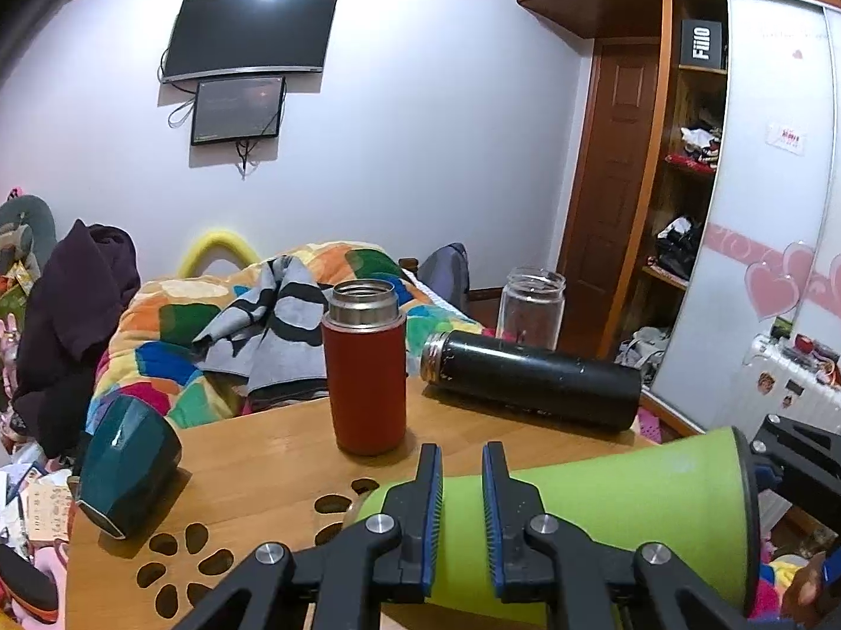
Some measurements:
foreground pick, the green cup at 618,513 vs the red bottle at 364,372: The green cup
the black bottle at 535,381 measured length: 211 millimetres
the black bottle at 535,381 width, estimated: 60 millimetres
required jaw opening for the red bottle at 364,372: 58 millimetres
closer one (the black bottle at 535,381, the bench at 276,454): The bench
